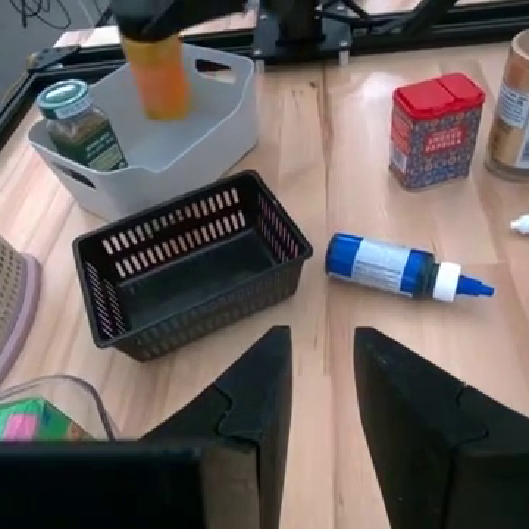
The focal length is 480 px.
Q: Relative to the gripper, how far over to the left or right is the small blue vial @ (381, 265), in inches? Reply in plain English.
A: I need to move sideways to line up with the small blue vial @ (381, 265), and the move is 2.4 in right.
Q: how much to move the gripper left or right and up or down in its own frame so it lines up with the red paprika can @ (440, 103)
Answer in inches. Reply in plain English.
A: The alignment correction needed for the red paprika can @ (440, 103) in the gripper's frame is 4.6 in right and 2.0 in up.
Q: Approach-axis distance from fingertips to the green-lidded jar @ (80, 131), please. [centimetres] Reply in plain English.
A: In the pointing direction, the distance still to close between the jaws and the green-lidded jar @ (80, 131) is 33.5 cm.
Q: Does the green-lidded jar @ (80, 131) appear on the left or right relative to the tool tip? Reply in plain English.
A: With respect to the fingers, the green-lidded jar @ (80, 131) is located on the left.
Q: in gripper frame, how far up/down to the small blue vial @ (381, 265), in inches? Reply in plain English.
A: The gripper's vertical error to the small blue vial @ (381, 265), expressed in its own frame, is 2.3 in down.
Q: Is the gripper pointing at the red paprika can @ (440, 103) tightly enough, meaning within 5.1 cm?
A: Nope
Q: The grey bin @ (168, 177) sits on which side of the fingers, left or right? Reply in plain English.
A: With respect to the fingers, the grey bin @ (168, 177) is located on the left.
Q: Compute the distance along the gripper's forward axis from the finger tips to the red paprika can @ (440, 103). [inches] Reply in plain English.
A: Measured along the approach axis, the fingertips are short of the red paprika can @ (440, 103) by 12.0 in.
